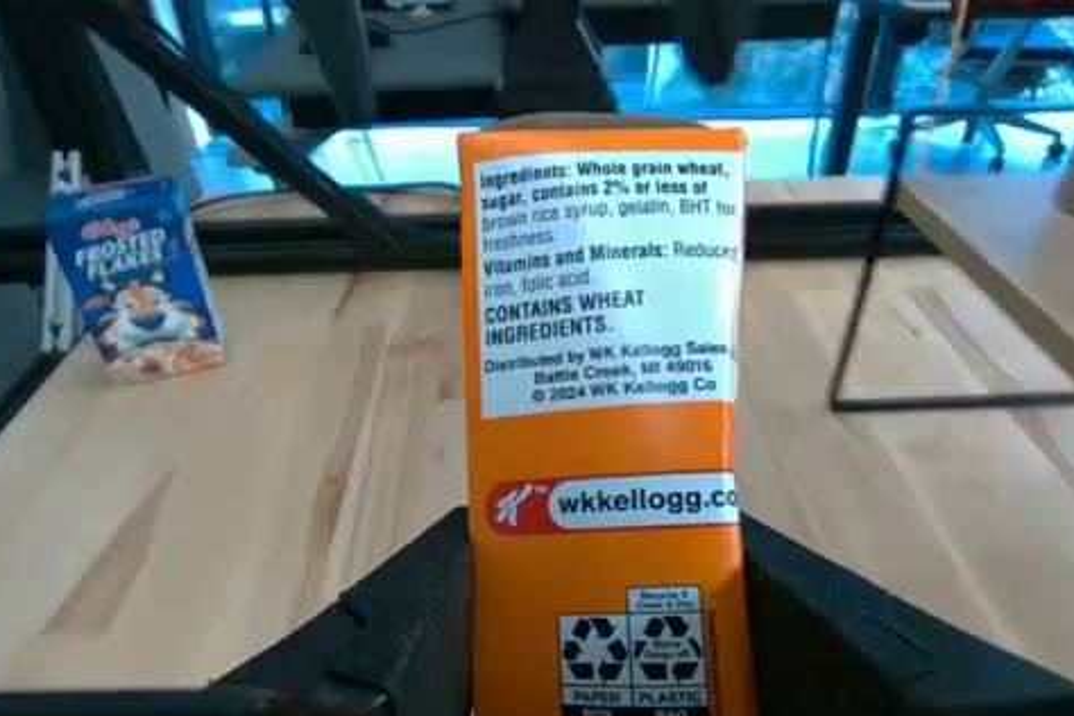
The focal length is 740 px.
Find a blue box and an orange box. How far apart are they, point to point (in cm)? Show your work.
Blue box: pixel (121, 227), depth ≈ 44.0 cm
Orange box: pixel (599, 207), depth ≈ 9.2 cm
Offset across the image ≈ 26.9 cm
Depth offset = 44.0 − 9.2 = 34.8 cm
Distance = √(offset across the image² + depth offset²) = √(26.9² + 34.8²) = 44.0 cm
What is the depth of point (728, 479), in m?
0.09
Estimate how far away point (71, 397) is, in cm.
48.6
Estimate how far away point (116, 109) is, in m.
0.56
